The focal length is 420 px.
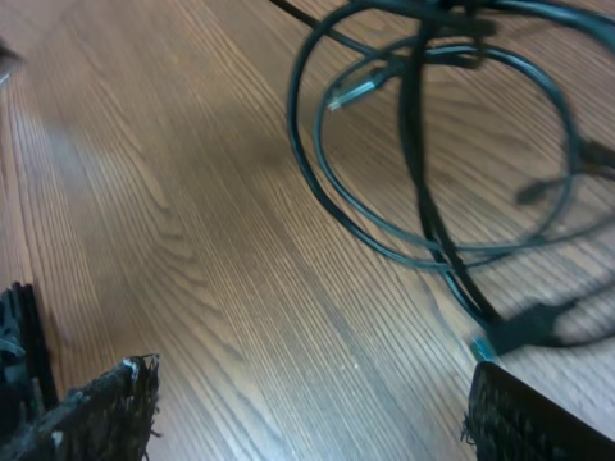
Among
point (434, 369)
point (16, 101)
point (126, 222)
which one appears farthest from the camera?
point (16, 101)

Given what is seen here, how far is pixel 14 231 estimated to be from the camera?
0.554 metres

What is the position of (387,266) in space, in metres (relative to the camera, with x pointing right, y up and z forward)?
(0.062, -0.028, 0.321)

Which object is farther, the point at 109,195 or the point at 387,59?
the point at 109,195

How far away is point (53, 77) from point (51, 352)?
0.419 meters

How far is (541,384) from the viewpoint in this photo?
256 mm

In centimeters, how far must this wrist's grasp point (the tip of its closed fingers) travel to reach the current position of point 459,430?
22.0

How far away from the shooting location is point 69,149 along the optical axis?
55.6 centimetres

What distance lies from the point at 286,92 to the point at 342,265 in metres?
0.194

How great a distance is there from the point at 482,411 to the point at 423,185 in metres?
0.259

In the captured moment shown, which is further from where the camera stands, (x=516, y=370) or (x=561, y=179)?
(x=561, y=179)

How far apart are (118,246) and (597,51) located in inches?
18.75

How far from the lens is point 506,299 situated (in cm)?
27.9

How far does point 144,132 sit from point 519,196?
0.414 meters

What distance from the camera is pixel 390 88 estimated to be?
369 mm

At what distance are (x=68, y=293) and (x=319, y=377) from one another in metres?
0.319

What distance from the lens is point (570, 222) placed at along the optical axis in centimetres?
27.5

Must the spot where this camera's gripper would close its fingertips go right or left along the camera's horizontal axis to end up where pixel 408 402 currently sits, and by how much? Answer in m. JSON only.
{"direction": "right", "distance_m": 0.067}

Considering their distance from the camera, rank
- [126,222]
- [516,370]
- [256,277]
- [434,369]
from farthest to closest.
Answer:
[126,222] → [256,277] → [434,369] → [516,370]

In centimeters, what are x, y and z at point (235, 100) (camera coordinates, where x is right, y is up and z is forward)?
(-7.8, 14.0, 44.8)

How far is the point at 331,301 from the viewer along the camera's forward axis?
0.333 metres

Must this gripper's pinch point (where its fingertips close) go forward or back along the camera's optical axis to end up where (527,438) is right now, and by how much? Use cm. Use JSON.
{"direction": "back", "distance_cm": 2.6}

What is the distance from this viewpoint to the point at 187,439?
35.2 centimetres

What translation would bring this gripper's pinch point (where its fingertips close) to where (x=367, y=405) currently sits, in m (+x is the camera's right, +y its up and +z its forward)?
(0.040, -0.091, 0.202)

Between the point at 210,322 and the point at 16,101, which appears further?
the point at 16,101

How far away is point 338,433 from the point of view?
30.0 cm

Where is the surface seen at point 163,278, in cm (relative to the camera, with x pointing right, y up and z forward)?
(-14.3, -4.8, 41.8)
